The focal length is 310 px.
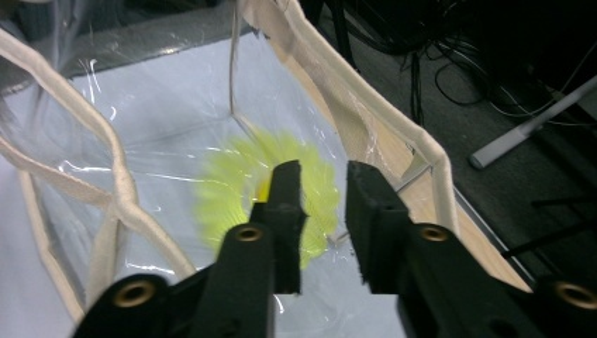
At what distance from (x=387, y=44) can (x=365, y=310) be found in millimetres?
1441

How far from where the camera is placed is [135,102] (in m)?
0.352

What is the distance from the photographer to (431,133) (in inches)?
51.14

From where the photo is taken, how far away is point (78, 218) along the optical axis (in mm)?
276

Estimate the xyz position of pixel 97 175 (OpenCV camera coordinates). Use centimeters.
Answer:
(-19.5, 0.7, 29.7)

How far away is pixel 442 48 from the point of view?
1.588 meters

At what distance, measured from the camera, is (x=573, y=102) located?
3.825 ft

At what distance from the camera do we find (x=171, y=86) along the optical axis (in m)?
0.372

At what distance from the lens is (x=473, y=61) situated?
5.180ft

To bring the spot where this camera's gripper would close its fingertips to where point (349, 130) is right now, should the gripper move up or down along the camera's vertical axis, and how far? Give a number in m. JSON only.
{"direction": "up", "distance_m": 0.031}

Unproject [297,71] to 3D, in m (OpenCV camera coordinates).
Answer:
(0.000, -0.137, 0.430)

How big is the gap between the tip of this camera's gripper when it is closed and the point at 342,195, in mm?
241

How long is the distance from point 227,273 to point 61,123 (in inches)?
13.65

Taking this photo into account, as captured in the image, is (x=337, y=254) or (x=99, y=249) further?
(x=337, y=254)

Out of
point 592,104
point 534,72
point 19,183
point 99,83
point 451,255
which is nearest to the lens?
point 451,255

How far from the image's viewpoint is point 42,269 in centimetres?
25.9

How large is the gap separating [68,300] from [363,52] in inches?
58.12

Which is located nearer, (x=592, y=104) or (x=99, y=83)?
(x=99, y=83)

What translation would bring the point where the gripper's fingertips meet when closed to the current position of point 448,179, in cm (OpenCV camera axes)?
(5.4, -0.2, 1.5)

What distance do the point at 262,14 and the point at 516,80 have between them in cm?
180.5

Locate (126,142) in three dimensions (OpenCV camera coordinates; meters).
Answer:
(-0.184, -0.027, 0.326)

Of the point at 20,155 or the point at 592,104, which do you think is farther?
the point at 592,104

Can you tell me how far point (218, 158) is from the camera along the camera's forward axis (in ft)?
1.114

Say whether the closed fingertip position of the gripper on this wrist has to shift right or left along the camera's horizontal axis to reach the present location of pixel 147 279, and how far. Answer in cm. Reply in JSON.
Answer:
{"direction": "left", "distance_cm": 3.9}

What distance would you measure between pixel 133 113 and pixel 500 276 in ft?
1.536

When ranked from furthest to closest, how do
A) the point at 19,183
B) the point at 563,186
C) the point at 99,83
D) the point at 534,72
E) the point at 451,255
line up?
the point at 534,72 → the point at 563,186 → the point at 99,83 → the point at 19,183 → the point at 451,255

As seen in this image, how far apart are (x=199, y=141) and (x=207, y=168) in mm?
36
